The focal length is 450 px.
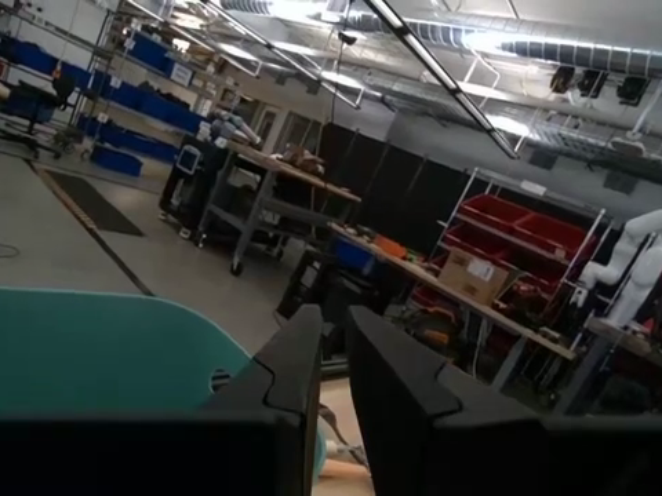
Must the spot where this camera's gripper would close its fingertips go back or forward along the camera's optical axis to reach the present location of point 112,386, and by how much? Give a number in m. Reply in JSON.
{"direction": "forward", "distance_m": 0.215}

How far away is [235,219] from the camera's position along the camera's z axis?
162.70 inches

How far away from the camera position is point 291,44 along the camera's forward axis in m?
4.913

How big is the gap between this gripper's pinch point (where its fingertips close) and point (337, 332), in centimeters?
310.8

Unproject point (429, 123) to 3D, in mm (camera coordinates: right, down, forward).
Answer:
(1024, -1308, 4777)

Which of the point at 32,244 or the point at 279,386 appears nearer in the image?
the point at 279,386

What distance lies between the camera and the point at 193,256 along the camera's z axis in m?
3.836

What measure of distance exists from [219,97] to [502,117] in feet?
10.044

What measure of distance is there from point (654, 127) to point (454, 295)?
7.395 feet

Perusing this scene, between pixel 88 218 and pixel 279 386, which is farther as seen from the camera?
pixel 88 218

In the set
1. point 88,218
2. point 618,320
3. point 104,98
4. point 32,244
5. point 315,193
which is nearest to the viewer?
point 618,320

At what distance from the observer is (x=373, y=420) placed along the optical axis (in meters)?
0.084

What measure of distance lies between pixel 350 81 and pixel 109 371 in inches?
193.42

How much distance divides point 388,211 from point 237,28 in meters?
2.755

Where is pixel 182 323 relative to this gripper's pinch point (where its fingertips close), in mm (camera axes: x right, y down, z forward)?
(-119, 39, 233)

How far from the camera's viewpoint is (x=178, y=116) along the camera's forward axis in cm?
511.1

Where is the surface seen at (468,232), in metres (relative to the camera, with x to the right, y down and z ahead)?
(1.322, -0.153, 4.443)

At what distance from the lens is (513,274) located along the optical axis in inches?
118.06

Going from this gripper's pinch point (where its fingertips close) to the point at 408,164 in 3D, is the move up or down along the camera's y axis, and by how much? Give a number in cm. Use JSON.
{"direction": "up", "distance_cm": 77.9}

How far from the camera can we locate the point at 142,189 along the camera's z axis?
208.37 inches

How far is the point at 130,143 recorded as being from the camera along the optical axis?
5.169 metres

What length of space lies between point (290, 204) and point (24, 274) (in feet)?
7.436

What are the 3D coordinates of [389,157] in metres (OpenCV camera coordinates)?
(0.532, -0.833, 4.185)

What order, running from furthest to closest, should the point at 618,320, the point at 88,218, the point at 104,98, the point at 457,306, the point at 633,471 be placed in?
the point at 104,98 → the point at 88,218 → the point at 457,306 → the point at 618,320 → the point at 633,471

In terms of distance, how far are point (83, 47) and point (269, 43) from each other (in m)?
1.981

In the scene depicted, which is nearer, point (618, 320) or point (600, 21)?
point (618, 320)

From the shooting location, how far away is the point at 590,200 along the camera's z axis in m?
4.480
